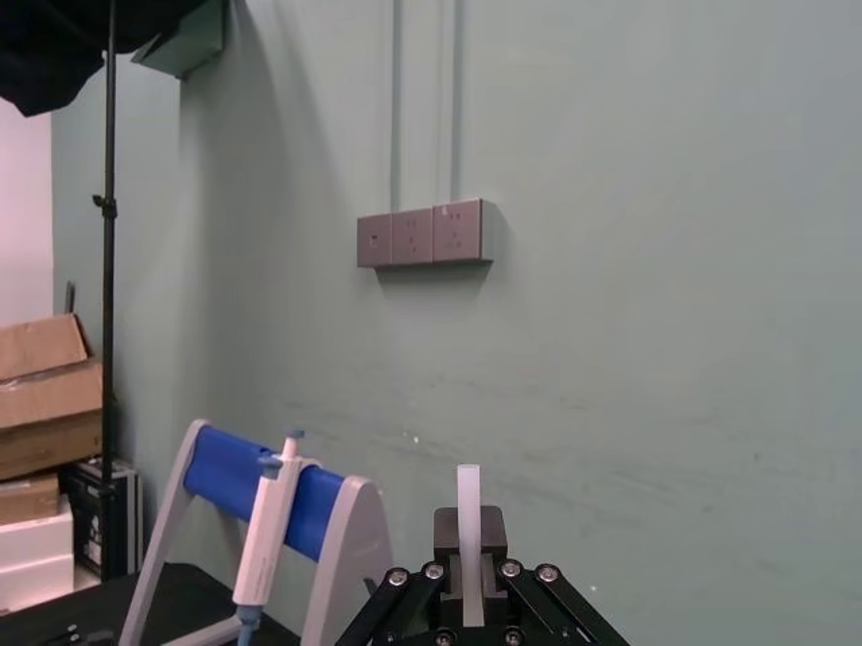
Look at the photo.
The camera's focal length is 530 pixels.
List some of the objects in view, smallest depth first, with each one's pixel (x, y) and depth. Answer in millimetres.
1. black cloth: [186, 599], 722 mm
2. wall socket: [462, 228], 769 mm
3. wall socket: [412, 232], 831 mm
4. wall socket: [373, 232], 889 mm
5. white box: [28, 584], 1414 mm
6. white box: [24, 543], 1416 mm
7. cardboard box: [35, 498], 1472 mm
8. cardboard box: [50, 395], 1537 mm

